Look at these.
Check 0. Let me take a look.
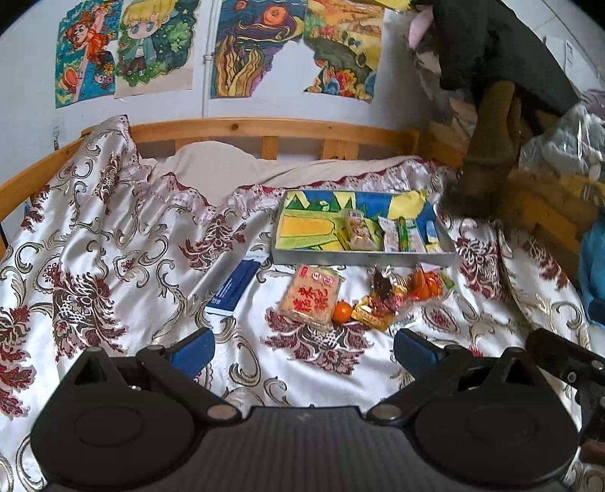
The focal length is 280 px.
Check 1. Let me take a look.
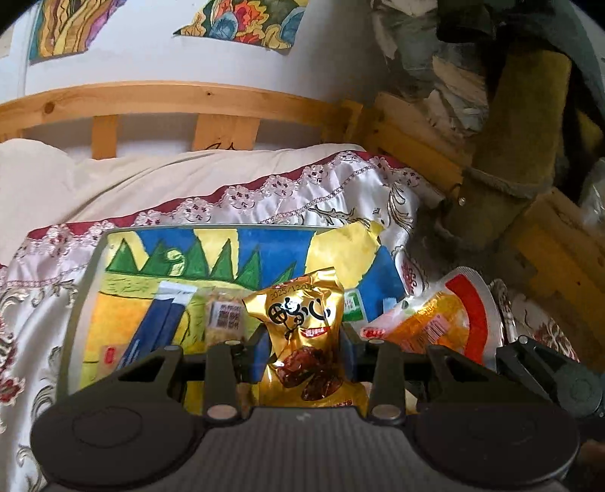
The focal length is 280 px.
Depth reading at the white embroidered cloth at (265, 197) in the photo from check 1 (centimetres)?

40.2

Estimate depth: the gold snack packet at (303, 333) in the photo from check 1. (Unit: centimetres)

15.0

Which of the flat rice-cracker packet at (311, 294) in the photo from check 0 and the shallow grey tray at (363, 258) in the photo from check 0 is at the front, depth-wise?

flat rice-cracker packet

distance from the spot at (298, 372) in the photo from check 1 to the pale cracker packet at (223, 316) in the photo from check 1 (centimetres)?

11.2

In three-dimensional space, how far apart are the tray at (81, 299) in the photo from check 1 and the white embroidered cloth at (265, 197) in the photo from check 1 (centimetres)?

28.4

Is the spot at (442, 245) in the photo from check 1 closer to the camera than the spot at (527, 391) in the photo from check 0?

nope

